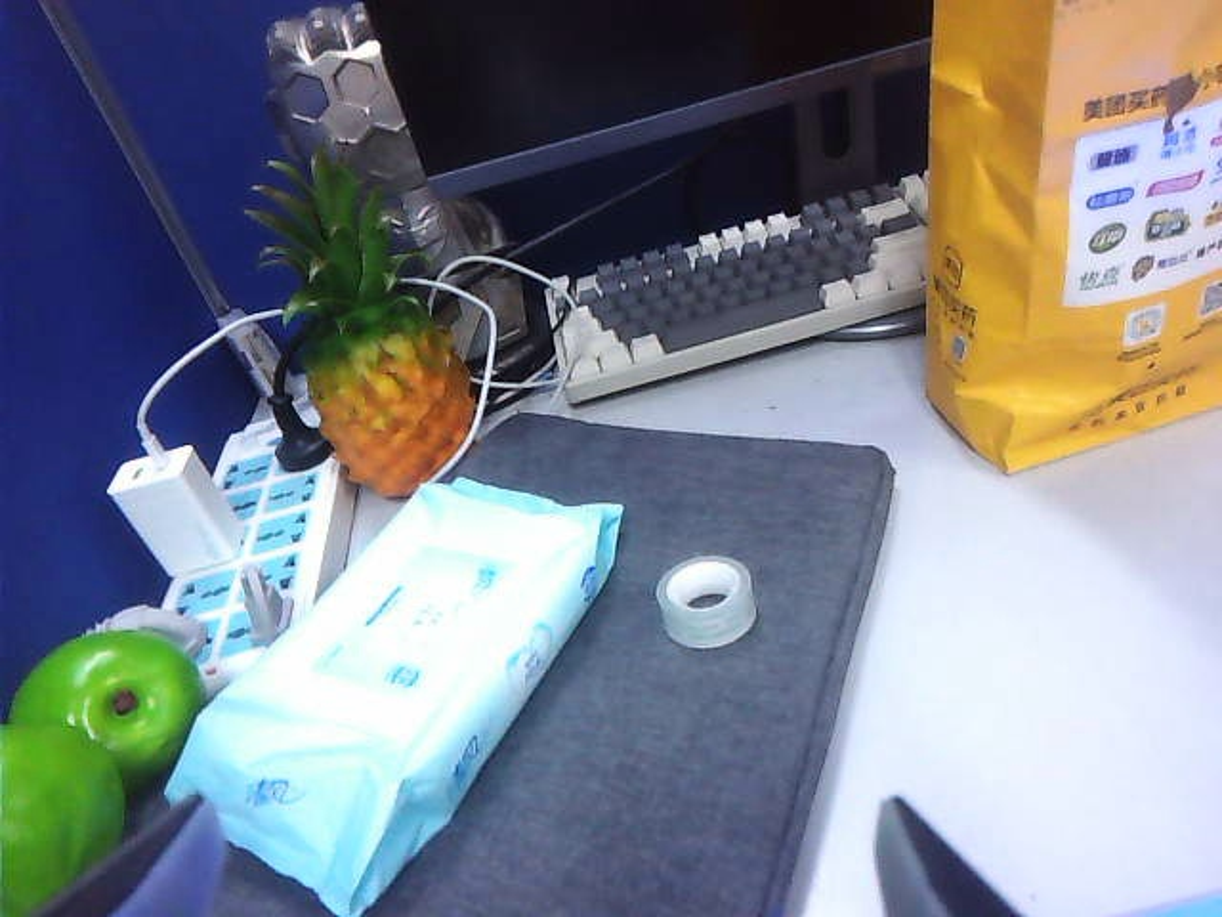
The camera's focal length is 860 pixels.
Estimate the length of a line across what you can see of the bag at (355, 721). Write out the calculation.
Actual span ≈ 20.9 cm
Edges: (262, 857), (513, 493)
Span in pixels = √((513 - 262)² + (857 - 493)²) = 442 px
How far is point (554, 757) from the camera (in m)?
0.378
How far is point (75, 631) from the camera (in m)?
0.464
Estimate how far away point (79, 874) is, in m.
0.324
